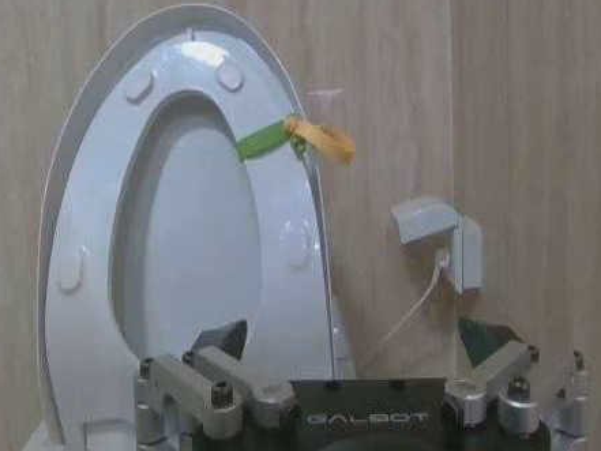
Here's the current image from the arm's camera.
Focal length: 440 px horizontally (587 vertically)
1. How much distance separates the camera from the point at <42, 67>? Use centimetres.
~91 centimetres
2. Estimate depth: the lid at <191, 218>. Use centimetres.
~66 centimetres
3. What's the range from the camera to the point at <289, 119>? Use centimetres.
~60 centimetres
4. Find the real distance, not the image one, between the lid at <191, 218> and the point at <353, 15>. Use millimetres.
~478 millimetres
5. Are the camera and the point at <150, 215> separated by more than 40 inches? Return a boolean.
False
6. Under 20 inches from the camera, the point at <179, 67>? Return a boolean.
False
